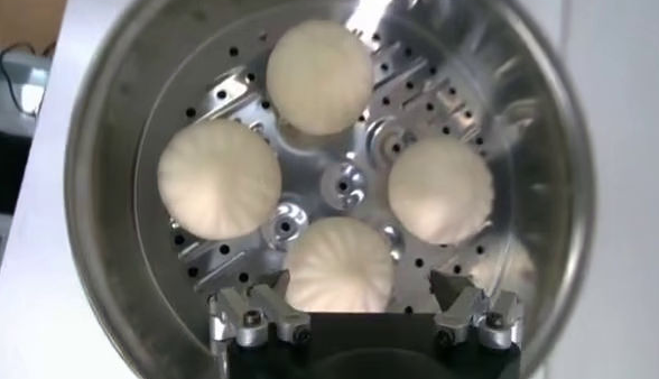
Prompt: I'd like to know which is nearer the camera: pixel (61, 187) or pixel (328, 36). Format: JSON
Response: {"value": "pixel (328, 36)"}

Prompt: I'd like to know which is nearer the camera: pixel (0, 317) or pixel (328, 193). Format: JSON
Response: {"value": "pixel (328, 193)"}

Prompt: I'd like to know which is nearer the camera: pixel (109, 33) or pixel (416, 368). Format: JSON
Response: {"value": "pixel (416, 368)"}

